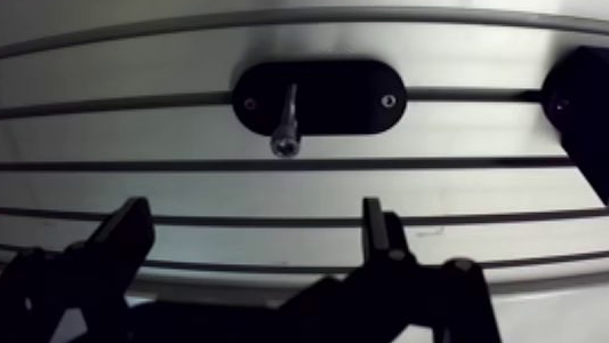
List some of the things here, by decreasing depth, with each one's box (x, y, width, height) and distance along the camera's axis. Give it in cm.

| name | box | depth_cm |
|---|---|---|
| black oval plate | [232, 59, 175, 77] | 24.9 |
| metal peg | [270, 83, 31, 75] | 22.0 |

